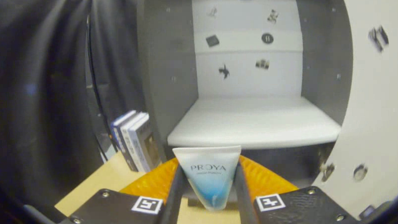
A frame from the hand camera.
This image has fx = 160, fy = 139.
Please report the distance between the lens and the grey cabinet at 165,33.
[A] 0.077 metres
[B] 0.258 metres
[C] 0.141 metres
B
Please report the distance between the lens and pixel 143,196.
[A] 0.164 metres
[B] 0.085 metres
B
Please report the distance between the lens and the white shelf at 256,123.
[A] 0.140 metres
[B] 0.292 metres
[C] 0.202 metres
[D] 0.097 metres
B
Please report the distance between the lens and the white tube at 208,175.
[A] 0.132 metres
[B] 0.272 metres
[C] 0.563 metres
A
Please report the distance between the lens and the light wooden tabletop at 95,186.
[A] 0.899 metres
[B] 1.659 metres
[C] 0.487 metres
C
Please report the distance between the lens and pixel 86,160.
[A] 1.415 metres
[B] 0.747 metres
B
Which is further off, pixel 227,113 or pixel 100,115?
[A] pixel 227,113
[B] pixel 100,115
B
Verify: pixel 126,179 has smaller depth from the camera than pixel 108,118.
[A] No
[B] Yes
B
